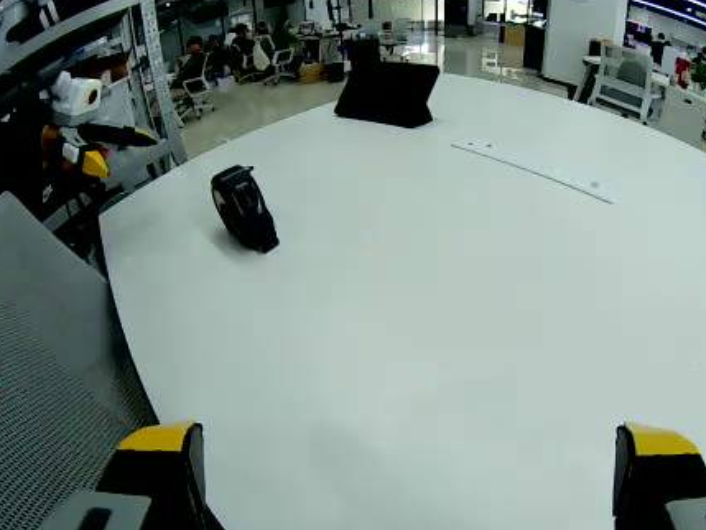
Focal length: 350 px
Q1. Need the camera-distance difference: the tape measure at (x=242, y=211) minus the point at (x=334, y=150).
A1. about -23.3 cm

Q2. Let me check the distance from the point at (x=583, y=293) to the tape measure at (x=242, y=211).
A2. about 37.6 cm

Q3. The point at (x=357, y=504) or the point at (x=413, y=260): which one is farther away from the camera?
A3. the point at (x=413, y=260)

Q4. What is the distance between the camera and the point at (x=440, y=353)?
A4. about 27.5 cm

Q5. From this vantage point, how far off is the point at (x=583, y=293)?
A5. about 29.5 cm

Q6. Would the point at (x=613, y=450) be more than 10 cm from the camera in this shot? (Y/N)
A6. Y

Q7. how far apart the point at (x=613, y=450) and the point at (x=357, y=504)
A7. about 19.0 cm

